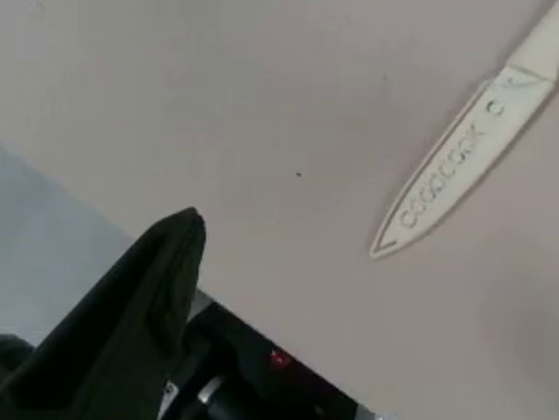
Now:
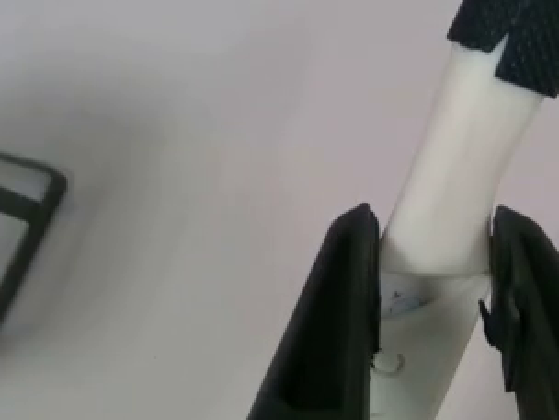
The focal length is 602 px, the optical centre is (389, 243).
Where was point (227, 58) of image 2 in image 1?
out of view
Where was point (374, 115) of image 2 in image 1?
out of view
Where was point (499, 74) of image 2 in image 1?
moved
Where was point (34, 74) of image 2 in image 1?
out of view
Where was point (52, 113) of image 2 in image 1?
out of view
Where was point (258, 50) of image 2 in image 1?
out of view
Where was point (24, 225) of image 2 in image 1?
out of view
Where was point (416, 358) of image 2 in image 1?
moved
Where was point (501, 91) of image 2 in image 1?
moved
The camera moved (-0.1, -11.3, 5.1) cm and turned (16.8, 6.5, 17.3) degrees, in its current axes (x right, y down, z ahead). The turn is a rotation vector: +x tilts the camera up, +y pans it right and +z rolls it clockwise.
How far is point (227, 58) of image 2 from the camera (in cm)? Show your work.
Match in image 1: out of view, so can't triangulate
Estimated depth ≈ 30.8 cm
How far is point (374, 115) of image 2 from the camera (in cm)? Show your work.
Match in image 1: out of view, so can't triangulate
Estimated depth ≈ 28.5 cm
